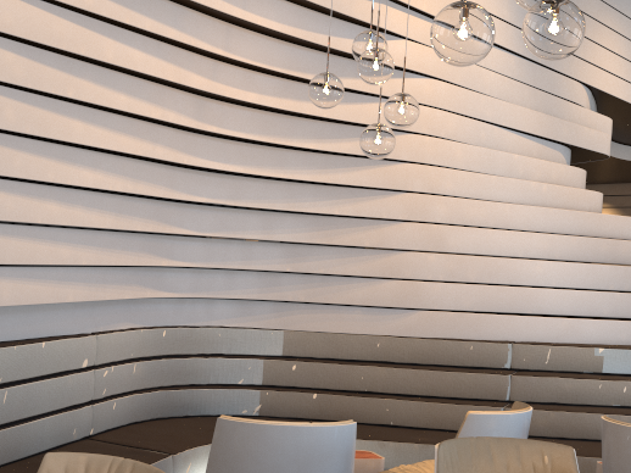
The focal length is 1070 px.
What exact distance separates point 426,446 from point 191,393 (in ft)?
4.60

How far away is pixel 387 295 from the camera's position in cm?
662

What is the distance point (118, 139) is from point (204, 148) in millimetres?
772

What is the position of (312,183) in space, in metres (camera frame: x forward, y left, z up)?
(6.56, 0.02, 0.32)

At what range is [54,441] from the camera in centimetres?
506

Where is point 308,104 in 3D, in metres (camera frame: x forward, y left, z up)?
(6.07, 0.04, 0.74)

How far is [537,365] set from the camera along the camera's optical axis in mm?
6744

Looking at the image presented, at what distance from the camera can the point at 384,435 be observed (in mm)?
6128

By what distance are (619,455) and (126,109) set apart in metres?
2.68

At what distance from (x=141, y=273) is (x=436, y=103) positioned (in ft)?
7.28

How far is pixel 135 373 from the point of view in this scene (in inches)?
232

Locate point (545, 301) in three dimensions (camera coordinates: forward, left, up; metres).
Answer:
(7.01, -1.49, -0.43)

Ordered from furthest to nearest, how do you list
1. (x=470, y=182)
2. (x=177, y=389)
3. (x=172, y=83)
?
(x=470, y=182)
(x=177, y=389)
(x=172, y=83)

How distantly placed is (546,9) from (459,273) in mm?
4044

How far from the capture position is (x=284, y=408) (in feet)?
21.1

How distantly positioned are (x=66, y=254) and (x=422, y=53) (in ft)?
8.98

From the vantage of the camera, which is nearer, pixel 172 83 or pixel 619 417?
pixel 172 83

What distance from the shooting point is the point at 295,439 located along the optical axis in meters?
4.01

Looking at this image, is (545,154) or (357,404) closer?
(357,404)

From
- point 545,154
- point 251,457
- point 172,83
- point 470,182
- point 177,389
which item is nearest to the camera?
point 251,457

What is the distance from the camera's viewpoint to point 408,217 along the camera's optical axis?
21.8ft

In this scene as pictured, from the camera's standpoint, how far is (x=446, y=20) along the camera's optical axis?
279cm
